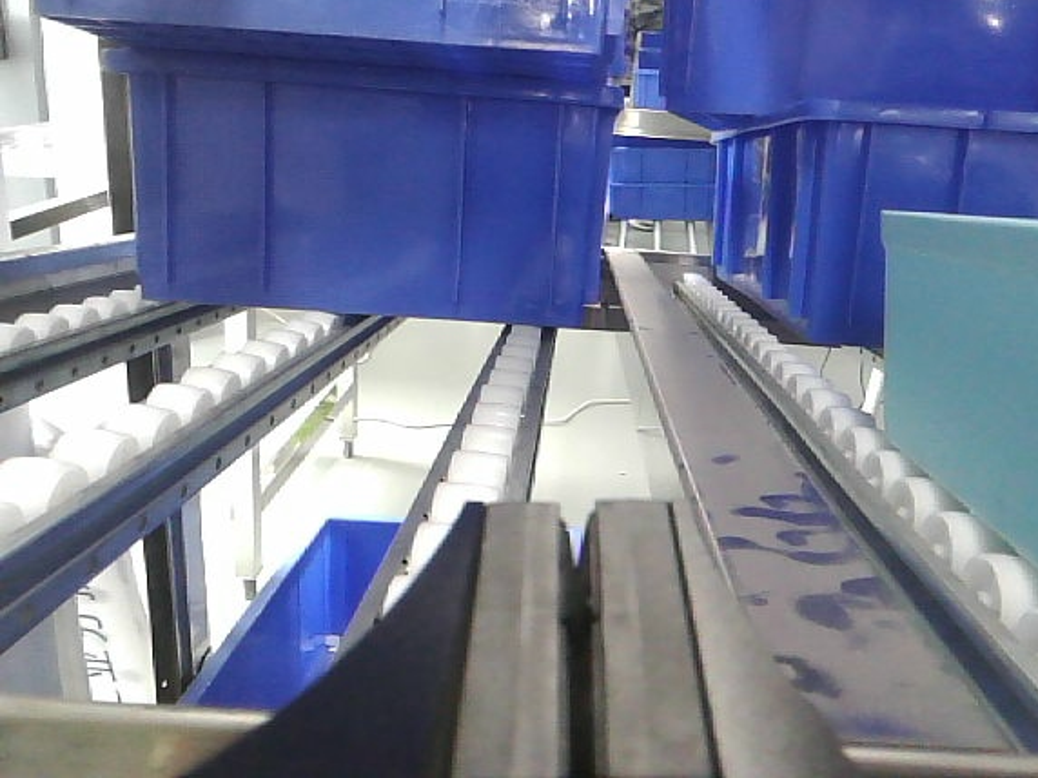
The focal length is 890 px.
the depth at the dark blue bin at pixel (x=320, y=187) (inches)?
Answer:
Approx. 24.6 inches.
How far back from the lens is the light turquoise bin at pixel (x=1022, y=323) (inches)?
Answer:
Approx. 12.1 inches.
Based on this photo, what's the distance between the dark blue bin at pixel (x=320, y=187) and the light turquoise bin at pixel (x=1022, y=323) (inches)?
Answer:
Approx. 18.1 inches.
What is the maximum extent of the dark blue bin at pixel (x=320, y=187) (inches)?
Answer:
Approx. 12.7 inches.
